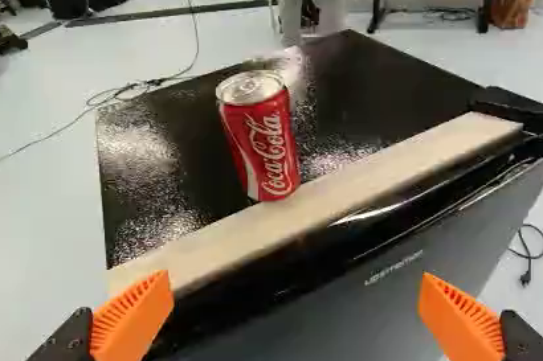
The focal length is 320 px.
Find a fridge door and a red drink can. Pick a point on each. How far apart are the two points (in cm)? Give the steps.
Fridge door: pixel (325, 341), depth ≈ 34.9 cm
Red drink can: pixel (268, 152), depth ≈ 26.5 cm
Difference across the image ≈ 20.1 cm
Depth difference = 34.9 - 26.5 = 8.4 cm
Distance = √(difference across the image² + depth difference²) = √(20.1² + 8.4²) = 21.8 cm
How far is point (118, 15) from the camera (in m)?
4.111
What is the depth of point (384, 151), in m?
0.335
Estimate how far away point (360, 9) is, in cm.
319.5
